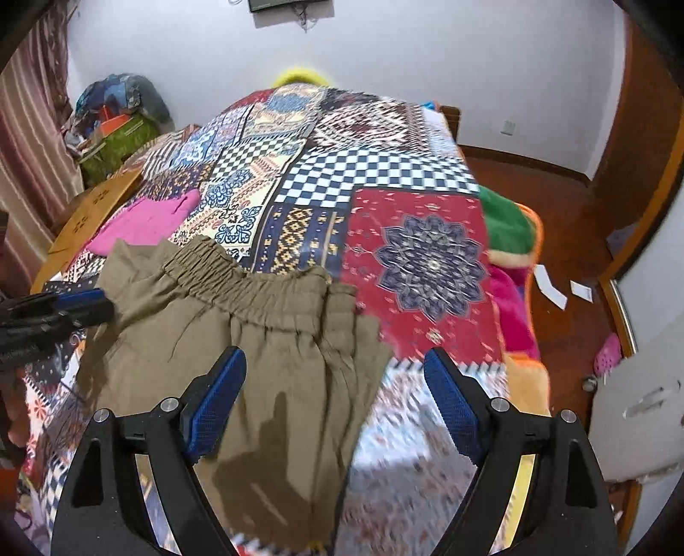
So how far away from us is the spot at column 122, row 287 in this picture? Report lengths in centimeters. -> ~21.6 centimetres.
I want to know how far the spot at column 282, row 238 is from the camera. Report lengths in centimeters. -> ~26.5 centimetres.
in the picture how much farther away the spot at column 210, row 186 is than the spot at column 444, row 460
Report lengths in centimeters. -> ~31.7 centimetres.
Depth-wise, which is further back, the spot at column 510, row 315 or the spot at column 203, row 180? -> The spot at column 203, row 180.
